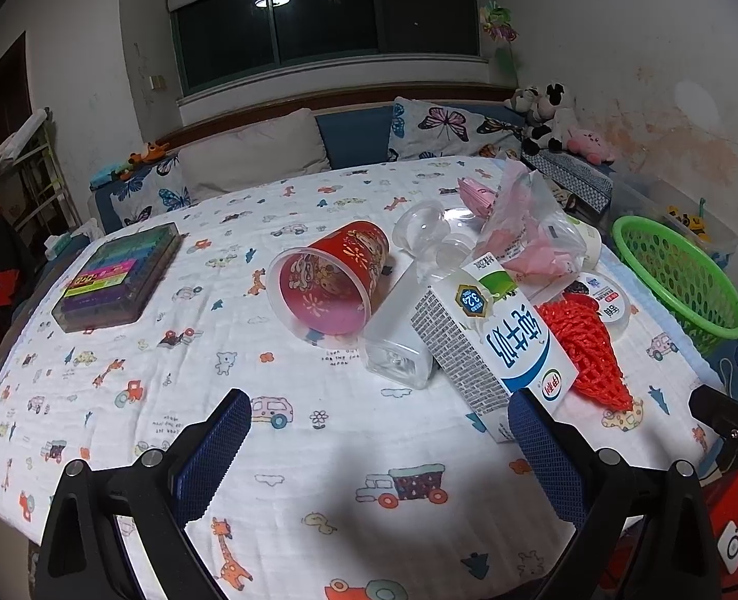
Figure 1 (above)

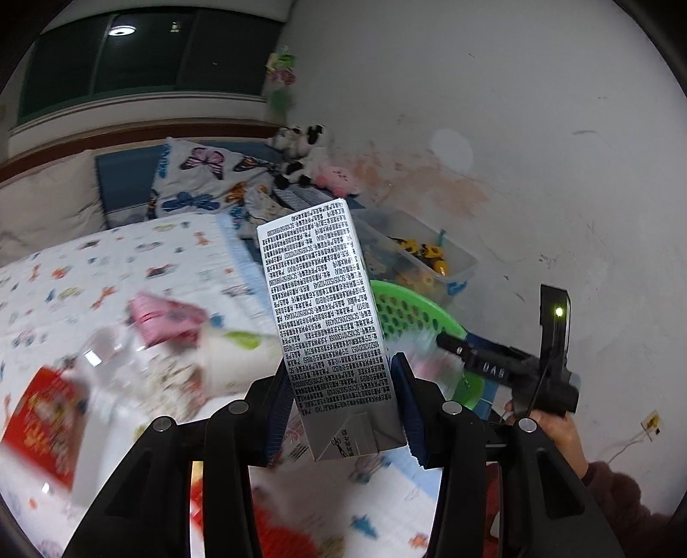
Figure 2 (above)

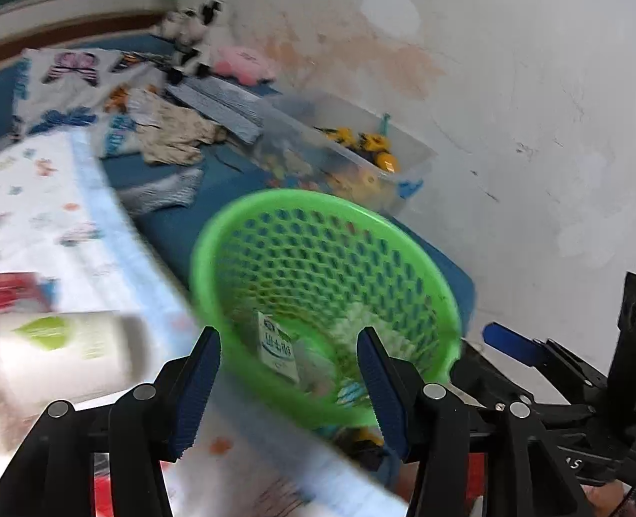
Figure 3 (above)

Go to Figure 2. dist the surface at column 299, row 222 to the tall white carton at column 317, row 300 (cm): 3.4
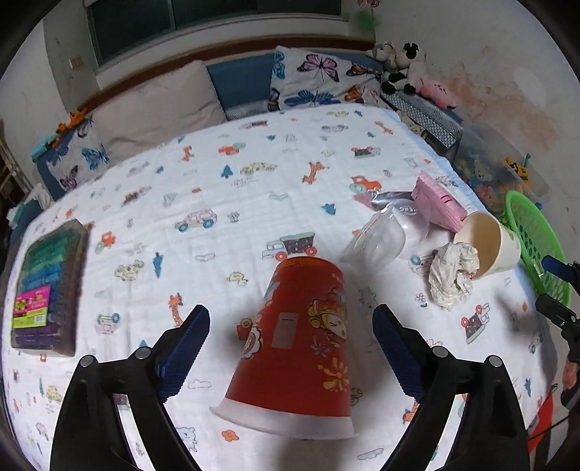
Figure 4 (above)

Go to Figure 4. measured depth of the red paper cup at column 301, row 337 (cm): 11.2
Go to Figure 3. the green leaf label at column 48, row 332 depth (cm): 11.6
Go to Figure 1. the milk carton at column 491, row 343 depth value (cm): 16.8
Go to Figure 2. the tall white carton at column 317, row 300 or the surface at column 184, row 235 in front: tall white carton at column 317, row 300
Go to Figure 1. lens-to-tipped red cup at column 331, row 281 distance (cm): 31.1
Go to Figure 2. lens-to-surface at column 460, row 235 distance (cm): 92.0
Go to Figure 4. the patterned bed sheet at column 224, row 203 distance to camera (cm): 26.4
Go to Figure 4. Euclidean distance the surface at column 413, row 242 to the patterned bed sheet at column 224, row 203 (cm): 22.8
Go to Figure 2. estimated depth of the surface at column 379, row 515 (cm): 17.8
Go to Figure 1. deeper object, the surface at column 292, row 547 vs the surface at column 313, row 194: surface at column 313, row 194
